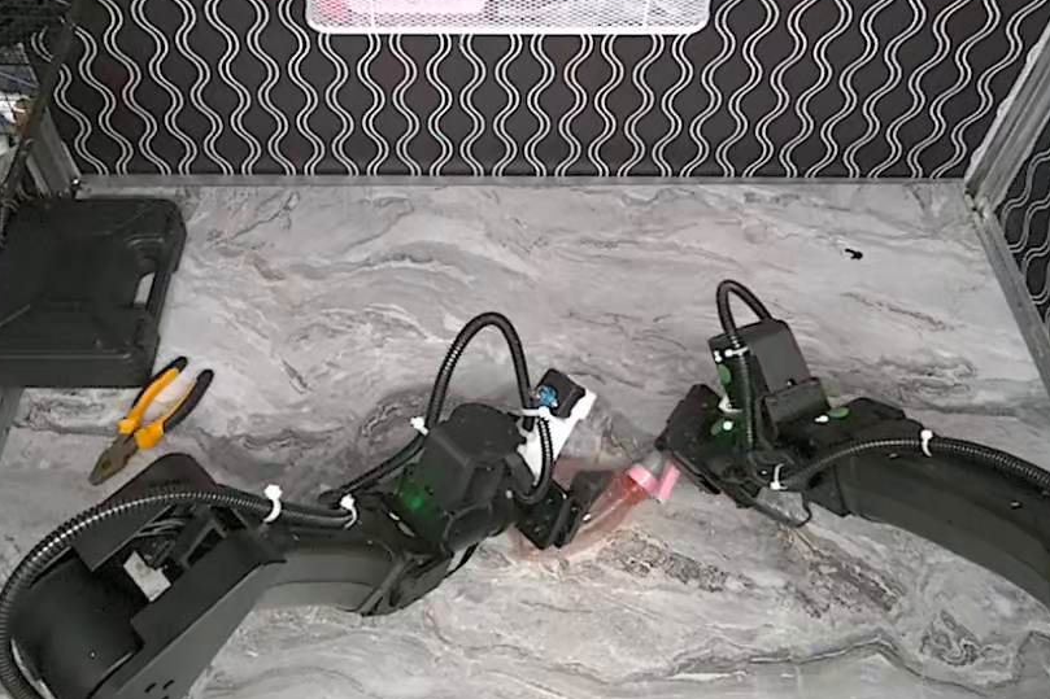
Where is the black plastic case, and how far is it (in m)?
(77, 288), 1.058 m
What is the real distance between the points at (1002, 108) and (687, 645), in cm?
76.5
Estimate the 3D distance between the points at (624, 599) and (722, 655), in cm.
9.7
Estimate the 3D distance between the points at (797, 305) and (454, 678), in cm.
56.4
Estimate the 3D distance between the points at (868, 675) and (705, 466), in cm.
24.3
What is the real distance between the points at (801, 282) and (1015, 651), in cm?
44.0
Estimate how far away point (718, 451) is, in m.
0.806
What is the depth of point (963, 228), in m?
1.194
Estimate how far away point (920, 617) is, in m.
0.887
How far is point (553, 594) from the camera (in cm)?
90.2
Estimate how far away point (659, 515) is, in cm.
94.9
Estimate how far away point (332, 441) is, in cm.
100.1
